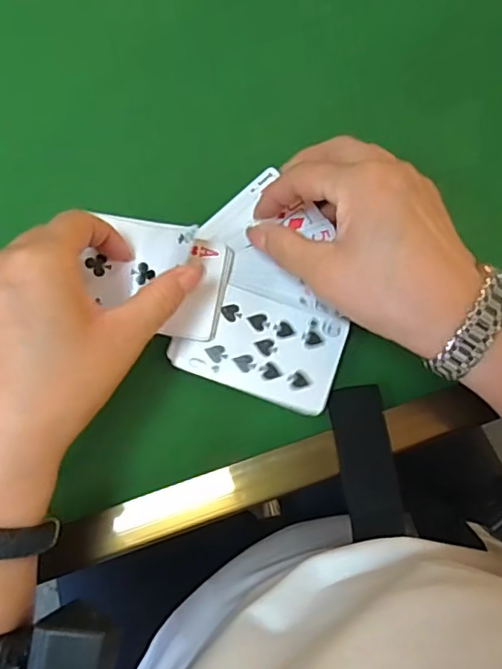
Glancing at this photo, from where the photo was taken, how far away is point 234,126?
0.371 m

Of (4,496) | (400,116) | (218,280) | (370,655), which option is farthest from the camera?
(400,116)

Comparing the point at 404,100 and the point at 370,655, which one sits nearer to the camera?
the point at 370,655

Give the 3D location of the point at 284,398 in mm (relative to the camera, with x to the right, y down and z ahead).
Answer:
(19, 37, 319)

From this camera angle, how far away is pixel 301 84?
37.6cm

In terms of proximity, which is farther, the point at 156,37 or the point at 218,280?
the point at 156,37

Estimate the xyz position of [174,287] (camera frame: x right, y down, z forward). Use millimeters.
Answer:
(-39, -24, 283)

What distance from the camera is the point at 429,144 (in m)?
0.361

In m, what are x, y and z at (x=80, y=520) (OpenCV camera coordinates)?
(-0.100, 0.109, 0.325)

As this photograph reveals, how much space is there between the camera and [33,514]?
0.776 ft

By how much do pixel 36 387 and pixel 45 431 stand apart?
1.9cm

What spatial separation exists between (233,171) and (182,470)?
0.632ft

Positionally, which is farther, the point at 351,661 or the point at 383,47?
the point at 383,47

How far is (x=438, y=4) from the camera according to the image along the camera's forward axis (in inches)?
14.97

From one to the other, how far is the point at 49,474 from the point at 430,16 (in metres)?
0.372

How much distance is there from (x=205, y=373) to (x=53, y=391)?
105mm

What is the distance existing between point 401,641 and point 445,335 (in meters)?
0.129

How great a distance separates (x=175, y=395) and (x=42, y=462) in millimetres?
103

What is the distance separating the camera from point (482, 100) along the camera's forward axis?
1.207 ft

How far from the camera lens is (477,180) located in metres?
0.360

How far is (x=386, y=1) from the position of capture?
383mm

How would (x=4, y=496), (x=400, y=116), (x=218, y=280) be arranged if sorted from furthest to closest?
(x=400, y=116)
(x=218, y=280)
(x=4, y=496)

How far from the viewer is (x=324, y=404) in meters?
0.315
